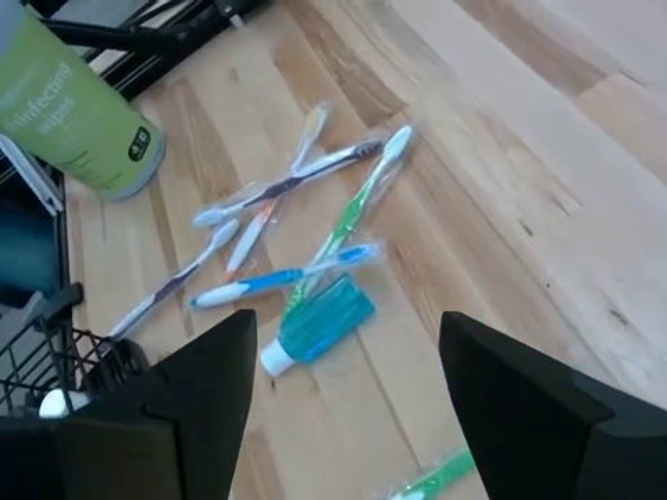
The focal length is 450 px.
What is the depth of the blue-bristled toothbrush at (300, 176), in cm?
40.6
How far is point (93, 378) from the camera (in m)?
0.408
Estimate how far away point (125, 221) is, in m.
0.507
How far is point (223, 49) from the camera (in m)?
0.563
